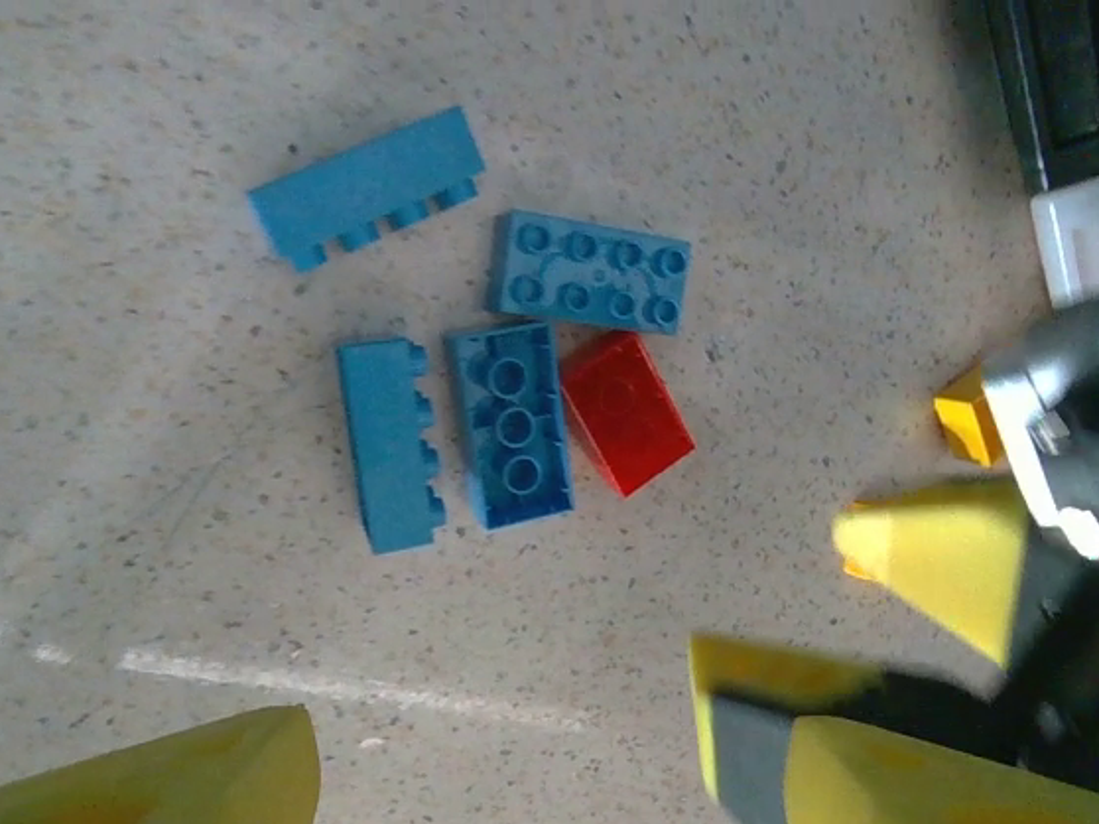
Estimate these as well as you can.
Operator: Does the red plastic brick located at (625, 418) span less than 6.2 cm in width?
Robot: yes
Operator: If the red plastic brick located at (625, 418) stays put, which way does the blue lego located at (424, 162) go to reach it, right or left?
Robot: right
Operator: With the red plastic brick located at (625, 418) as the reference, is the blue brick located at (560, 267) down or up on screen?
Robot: up
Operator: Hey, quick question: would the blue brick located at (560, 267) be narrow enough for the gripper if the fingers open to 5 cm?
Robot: yes
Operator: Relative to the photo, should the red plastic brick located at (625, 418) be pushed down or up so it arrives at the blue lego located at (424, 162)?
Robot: up
